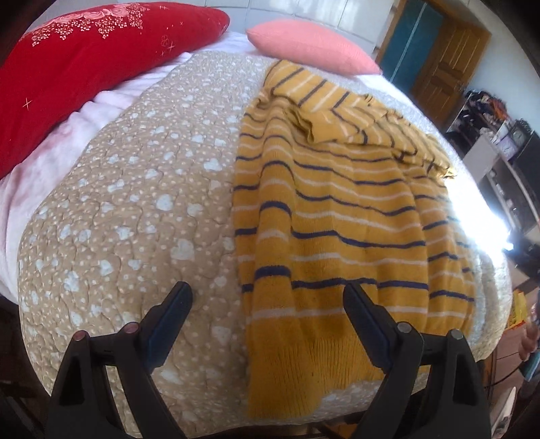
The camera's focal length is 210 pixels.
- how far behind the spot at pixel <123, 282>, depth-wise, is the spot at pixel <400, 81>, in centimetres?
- 198.8 cm.
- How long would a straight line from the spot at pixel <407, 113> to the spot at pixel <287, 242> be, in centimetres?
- Around 66.0 cm.
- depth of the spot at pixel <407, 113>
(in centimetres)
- The depth is 46.9 cm.
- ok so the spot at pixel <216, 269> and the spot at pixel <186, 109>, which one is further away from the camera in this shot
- the spot at pixel <186, 109>
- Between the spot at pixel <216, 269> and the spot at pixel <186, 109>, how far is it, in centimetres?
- About 23.0 cm.
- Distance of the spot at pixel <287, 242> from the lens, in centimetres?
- Roughly 11.7 cm from the viewpoint.
